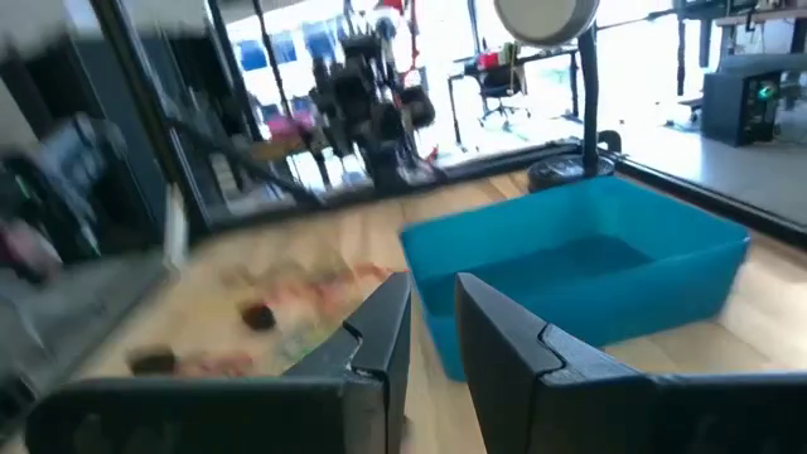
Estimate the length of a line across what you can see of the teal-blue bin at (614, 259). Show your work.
True size ≈ 27.3 cm
Edge pixels: (422, 305), (740, 226)
Apparent size = √((740 − 422)² + (305 − 226)²) = 328 px
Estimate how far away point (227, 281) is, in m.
0.57
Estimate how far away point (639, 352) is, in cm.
30.5
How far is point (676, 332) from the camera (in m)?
0.32
